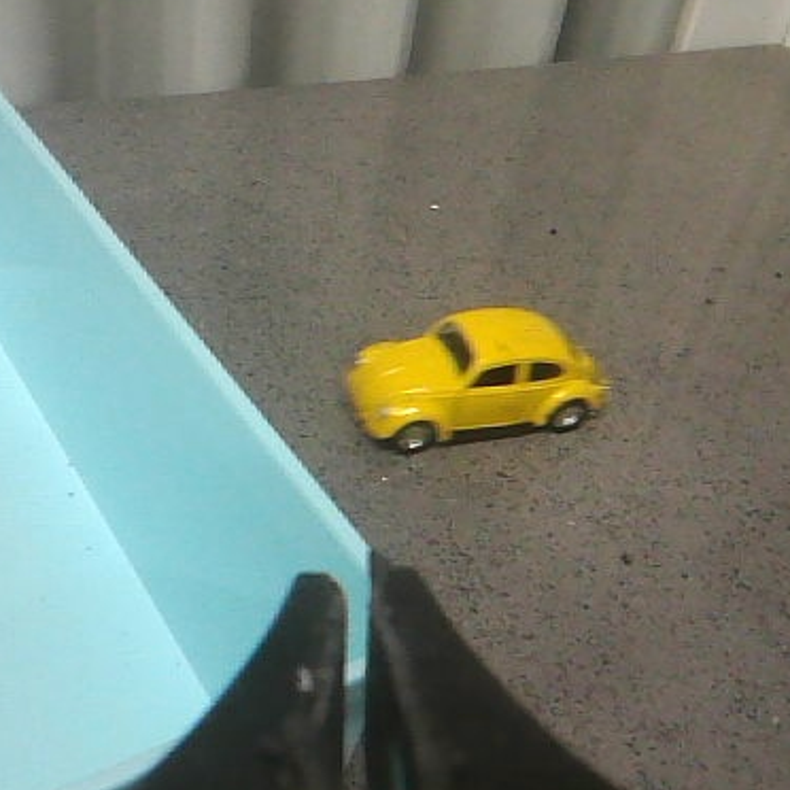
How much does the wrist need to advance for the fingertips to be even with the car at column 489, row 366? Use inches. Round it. 11 inches
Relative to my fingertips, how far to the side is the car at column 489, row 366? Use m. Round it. 0.05 metres to the right
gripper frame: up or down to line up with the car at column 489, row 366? down
